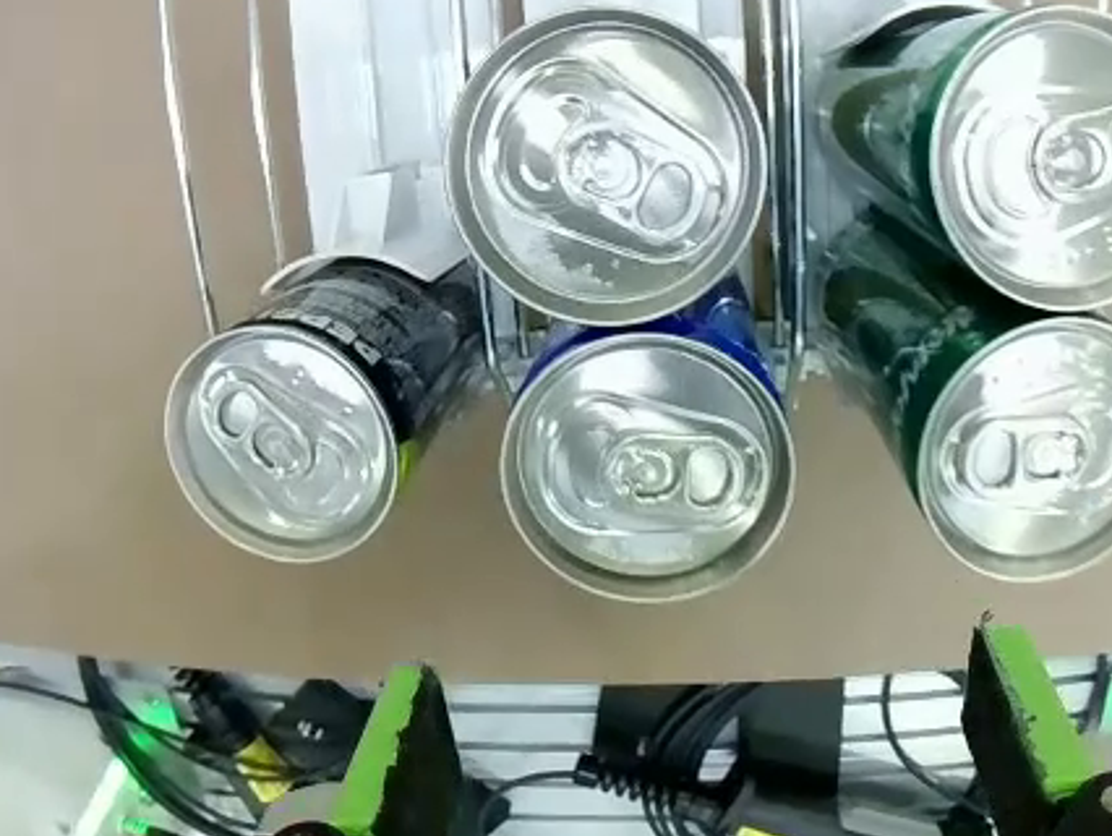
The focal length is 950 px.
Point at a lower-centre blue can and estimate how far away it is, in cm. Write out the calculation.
Position in the image: (648, 453)
Edge pixels: (506, 495), (785, 415)
Size in the image = √((785 - 506)² + (495 - 415)²) = 290 px
Real size ≈ 5.0 cm
Depth = focal length × real size / size in the image = 950 × 5.0 / 290 = 16.4 cm
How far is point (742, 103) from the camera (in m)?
0.143
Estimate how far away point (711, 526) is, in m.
0.167
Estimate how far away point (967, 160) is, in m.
0.143
